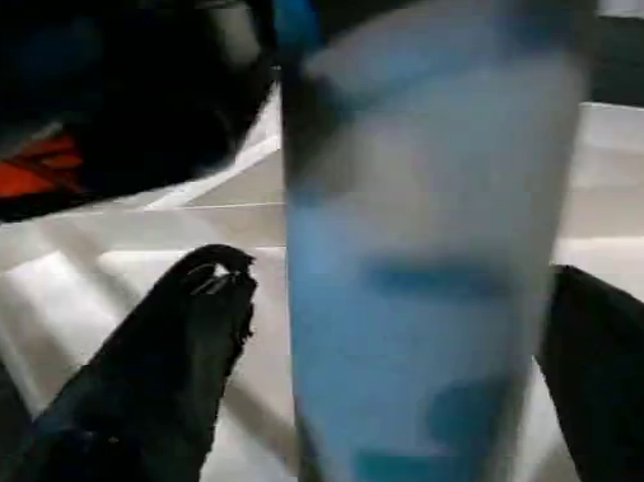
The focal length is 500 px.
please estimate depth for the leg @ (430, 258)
64 millimetres
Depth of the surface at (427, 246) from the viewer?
64 millimetres
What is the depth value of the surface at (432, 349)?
68 millimetres
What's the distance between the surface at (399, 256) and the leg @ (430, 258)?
4 millimetres
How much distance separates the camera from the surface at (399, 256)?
65 millimetres
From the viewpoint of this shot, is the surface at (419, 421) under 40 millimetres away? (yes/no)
No
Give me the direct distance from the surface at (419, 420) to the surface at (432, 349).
11 millimetres
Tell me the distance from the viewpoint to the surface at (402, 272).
65 millimetres
